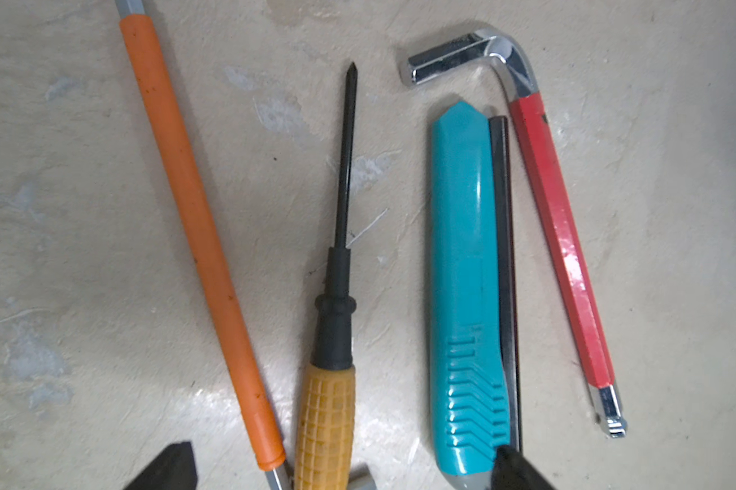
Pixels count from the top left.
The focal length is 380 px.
Moving leftward in the image from the teal utility knife seen at [471, 329], is the gripper heading away from or toward the amber-handled screwdriver seen at [325, 431]?
a: away from b: toward
=> b
To touch the teal utility knife seen at [471, 329] and then the amber-handled screwdriver seen at [325, 431], should the gripper travel to the right or left?
a: right b: left
=> b
Plotting raw top-origin pixel (x, y) centers on a standard y-up chart, which point sits nearer the chart's top, the amber-handled screwdriver seen at [325, 431] or the teal utility knife seen at [471, 329]?
a: the teal utility knife b: the amber-handled screwdriver
=> b
